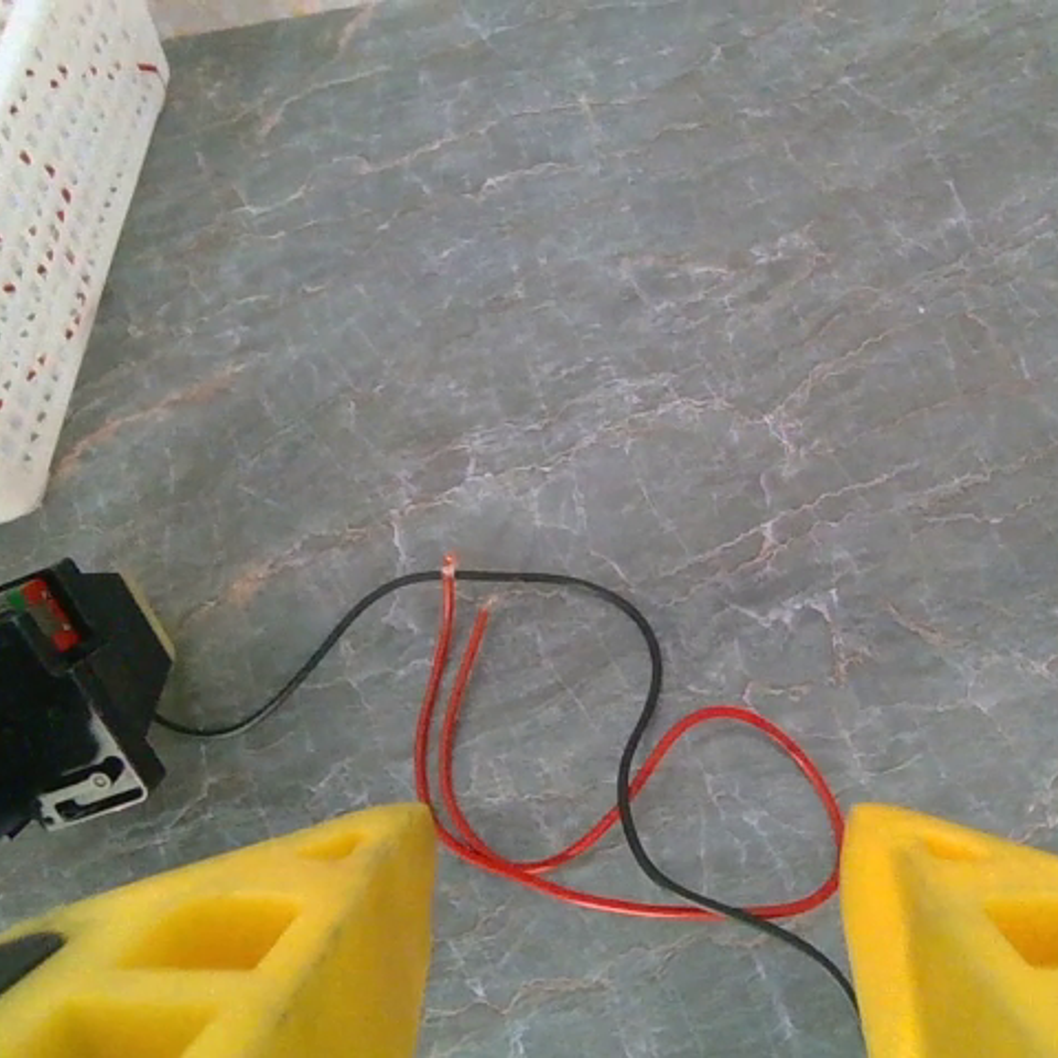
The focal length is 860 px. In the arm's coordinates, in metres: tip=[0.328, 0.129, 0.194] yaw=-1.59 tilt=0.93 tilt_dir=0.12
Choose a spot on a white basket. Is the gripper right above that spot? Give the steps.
White basket: at (34, 186)
Where the gripper would land: (752, 911)
Error right in the image: about -0.264 m
Error up in the image: about 0.265 m
Image right, in the arm's axes = (cos(yaw), sin(yaw)) = (cos(-1.59), sin(-1.59)) = (-0.019, -1.000)
Image up, in the arm's axes = (-sin(yaw), cos(yaw)) = (1.000, -0.019)
Move = error right * image right + error up * image up = -0.264 * (-0.019, -1.000) + 0.265 * (1.000, -0.019) = (0.270, 0.259) m
Goal = tip + move = (0.328, 0.129) + (0.270, 0.259) = (0.598, 0.388) m
Length of the move = sqrt(0.270^2 + 0.259^2) = 0.374 m
Lined up (within 0.02 m)? 0.374 >= 0.02, so no
